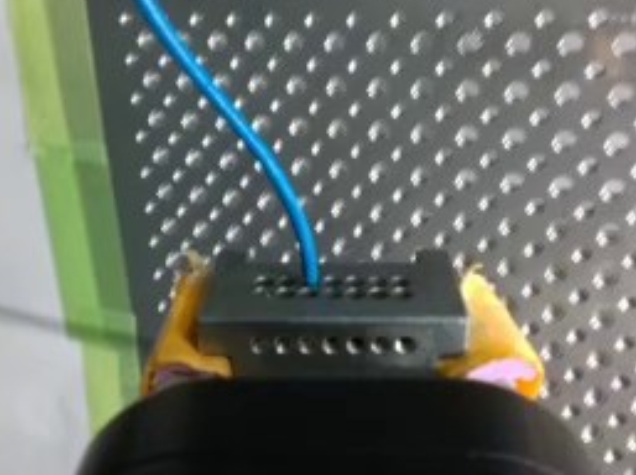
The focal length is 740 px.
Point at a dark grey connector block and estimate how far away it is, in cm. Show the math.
Pixel: (332, 303)
Edge pixels: (199, 315), (463, 312)
Size in pixels = sqrt((463 - 199)^2 + (315 - 312)^2) = 264 px
Actual size: about 4.0 cm
Depth = focal length * actual size / size in pixels = 740 * 4.0 / 264 = 11.2 cm
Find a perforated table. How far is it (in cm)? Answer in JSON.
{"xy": [597, 129], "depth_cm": 30.3}
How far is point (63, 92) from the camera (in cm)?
40.0
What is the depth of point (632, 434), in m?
0.341
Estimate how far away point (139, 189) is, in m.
0.402
